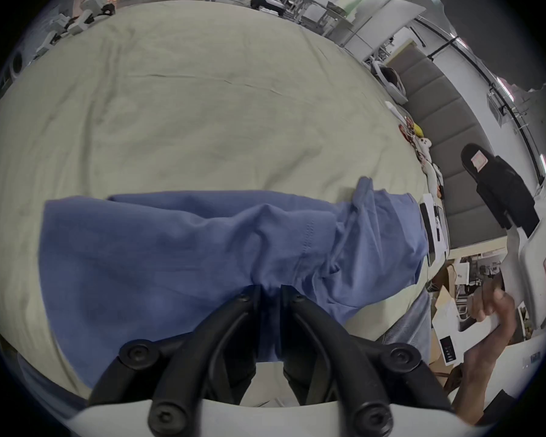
If I drew a straight line from the surface at 293,155 to the surface at 243,259, how long would it be?
1) 8.4 cm
2) 12.2 cm
Answer: 2) 12.2 cm
Measure the surface at 204,204 to the surface at 179,284, straight line.
1) 13.7 cm
2) 9.0 cm
3) 5.9 cm
Answer: 3) 5.9 cm
Give the 3D distance separating the surface at 276,127 and the surface at 346,230.
1) 6.6 cm
2) 13.5 cm
Answer: 2) 13.5 cm
Let me know the depth of the surface at 243,259.
1) 18.8 cm
2) 11.8 cm
3) 7.4 cm
Answer: 2) 11.8 cm
Which is at less depth: the surface at 303,137 or the surface at 204,204?
1) the surface at 303,137
2) the surface at 204,204
Answer: 2) the surface at 204,204
What's the z-distance of the surface at 276,127 from the camera?
1) 32.8 cm
2) 17.8 cm
Answer: 2) 17.8 cm
What depth does the camera see the surface at 179,284 at?
1) 16.3 cm
2) 9.9 cm
Answer: 2) 9.9 cm
Give the depth of the surface at 346,230 relative to the camera.
1) 8.7 cm
2) 16.0 cm
Answer: 2) 16.0 cm
